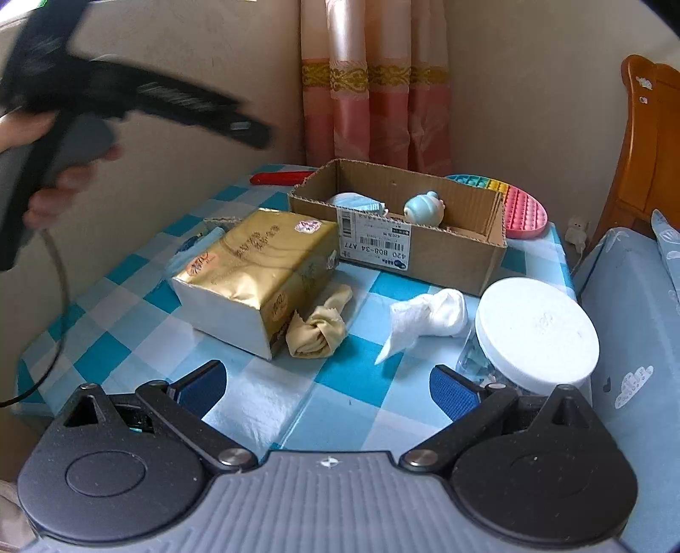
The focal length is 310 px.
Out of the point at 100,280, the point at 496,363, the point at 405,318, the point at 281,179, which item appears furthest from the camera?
the point at 281,179

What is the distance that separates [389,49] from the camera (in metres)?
0.49

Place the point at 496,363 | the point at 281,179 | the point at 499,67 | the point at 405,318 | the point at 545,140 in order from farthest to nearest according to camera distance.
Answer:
the point at 545,140, the point at 499,67, the point at 281,179, the point at 405,318, the point at 496,363

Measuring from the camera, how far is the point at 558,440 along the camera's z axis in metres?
0.05

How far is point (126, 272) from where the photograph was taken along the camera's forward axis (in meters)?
0.35

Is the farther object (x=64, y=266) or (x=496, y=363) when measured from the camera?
(x=64, y=266)

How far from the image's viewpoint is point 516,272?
331 mm

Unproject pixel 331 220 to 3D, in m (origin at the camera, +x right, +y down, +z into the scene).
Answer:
(0.003, -0.072, 0.313)

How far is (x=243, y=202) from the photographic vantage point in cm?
47.6

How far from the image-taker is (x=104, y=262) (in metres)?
0.35

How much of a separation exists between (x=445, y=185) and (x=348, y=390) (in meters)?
0.28

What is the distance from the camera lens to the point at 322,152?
68.8 centimetres

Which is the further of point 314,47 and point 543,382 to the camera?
point 314,47

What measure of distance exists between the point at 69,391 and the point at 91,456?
0.888ft

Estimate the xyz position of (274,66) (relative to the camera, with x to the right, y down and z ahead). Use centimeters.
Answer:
(-11.0, -45.7, 51.5)

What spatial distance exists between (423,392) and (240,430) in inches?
5.38

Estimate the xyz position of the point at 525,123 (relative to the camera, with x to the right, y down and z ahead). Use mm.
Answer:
(669, -573, 810)

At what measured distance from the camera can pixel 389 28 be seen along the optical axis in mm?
461

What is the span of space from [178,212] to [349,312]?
33.6 centimetres

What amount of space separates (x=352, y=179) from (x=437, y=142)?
0.68 metres

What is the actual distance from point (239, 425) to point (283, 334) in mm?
82

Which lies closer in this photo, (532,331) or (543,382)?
(543,382)

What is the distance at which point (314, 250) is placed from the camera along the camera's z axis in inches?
10.54
